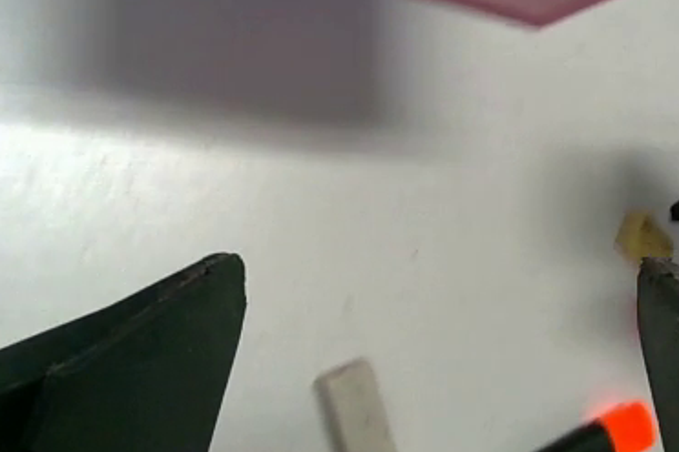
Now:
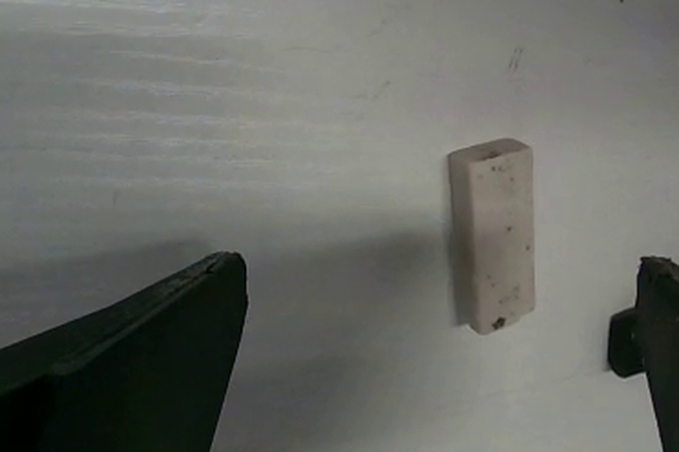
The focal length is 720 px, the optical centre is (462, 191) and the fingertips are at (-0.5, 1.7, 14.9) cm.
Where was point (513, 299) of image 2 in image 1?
out of view
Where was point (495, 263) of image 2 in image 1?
[363, 448]
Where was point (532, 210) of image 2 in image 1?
[382, 408]
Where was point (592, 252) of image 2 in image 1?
[445, 434]
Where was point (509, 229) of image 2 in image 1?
[367, 421]
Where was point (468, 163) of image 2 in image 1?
[327, 380]
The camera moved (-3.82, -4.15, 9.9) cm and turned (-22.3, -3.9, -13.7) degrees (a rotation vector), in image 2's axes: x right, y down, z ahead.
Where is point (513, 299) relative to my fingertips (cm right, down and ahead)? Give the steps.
In image 1: out of view, so can't triangulate
Depth ~ 21.0 cm
Right of the camera = (x - centre x) * depth / focal length = (513 - 462) * 21.0 / 720 = 1.5 cm
Down from the camera = (y - centre y) * depth / focal length = (299 - 191) * 21.0 / 720 = 3.1 cm
Offset = (right, down, depth) - fingertips = (1.5, 3.1, 21.0) - (-0.5, 1.7, 14.9) = (2.0, 1.4, 6.1) cm
Between the fingers? no
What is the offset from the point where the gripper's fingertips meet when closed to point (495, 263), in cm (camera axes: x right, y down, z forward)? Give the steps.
In image 1: (363, 448)
Lens distortion: small
With the camera's turn undone = (363, 448) rotated by (22.3, 3.9, 13.7) degrees = (395, 136)
Parallax in y = 136 - 263 = -127 px
Pixels from centre = 136 - 191 = -55 px
Depth = (focal length * move down - pixels from centre * move ahead) / parallax = (720 * (-4.15) - (-55) * 9.9) / (-127) = (-2988 - (-544.5)) / (-127) = -2443.5 / (-127) = 19.2 cm
Right of the camera = (x - centre x) * depth / focal length = (495 - 462) * 19.2 / 720 = 0.9 cm
Down from the camera = (y - centre y) * depth / focal length = (263 - 191) * 19.2 / 720 = 1.9 cm
Offset = (right, down, depth) - fingertips = (0.9, 1.9, 19.2) - (-0.5, 1.7, 14.9) = (1.4, 0.2, 4.3) cm
Between the fingers? no
